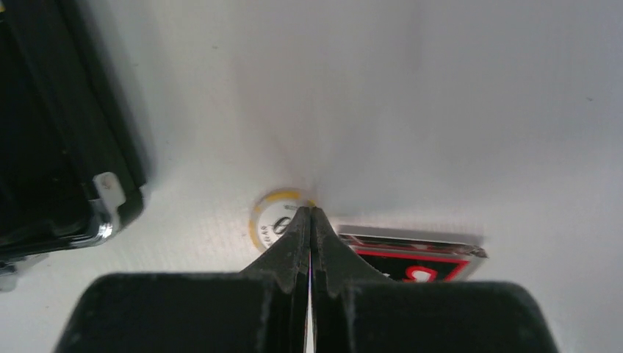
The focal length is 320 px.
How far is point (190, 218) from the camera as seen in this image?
16.2 cm

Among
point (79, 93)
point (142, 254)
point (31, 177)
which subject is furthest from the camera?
point (142, 254)

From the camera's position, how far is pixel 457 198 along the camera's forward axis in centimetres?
14.7

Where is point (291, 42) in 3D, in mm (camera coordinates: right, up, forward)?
(-9, 55, 130)

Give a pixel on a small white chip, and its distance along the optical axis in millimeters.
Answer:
(273, 220), 159 millimeters

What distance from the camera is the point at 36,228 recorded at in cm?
12.6

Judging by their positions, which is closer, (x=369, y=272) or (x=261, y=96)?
(x=369, y=272)

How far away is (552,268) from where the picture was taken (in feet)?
0.508

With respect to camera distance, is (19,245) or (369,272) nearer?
(369,272)

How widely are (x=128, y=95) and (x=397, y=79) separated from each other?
11.9 centimetres

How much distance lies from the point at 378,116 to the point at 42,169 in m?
0.154

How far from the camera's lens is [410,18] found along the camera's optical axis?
123 mm

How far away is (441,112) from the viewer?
0.441ft

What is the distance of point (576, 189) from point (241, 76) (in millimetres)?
157

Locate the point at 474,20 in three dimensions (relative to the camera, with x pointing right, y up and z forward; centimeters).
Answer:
(6.2, 6.0, 12.2)

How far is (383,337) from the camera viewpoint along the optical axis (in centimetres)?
3.0

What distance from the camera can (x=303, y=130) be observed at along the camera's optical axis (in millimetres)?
142

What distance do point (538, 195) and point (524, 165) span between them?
1.7cm
